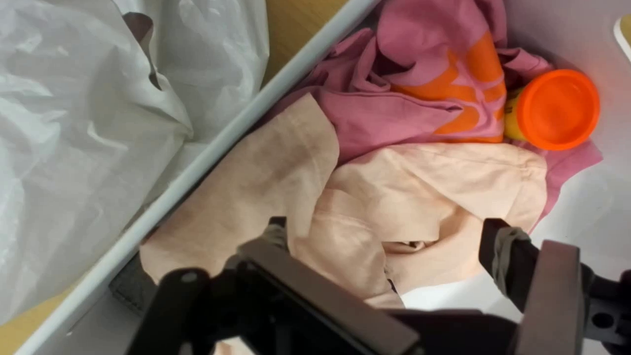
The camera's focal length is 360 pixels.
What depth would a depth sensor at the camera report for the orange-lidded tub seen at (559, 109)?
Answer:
Somewhere near 9.3 inches.
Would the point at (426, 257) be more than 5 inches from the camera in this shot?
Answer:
Yes
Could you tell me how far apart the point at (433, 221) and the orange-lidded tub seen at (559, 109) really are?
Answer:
Close to 4.3 inches.
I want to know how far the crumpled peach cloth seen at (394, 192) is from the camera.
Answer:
9.8 inches or so.
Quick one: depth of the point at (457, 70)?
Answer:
Roughly 9.1 inches.
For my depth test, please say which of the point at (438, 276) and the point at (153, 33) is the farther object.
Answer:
The point at (438, 276), it's more distant.
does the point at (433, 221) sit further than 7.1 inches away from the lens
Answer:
Yes
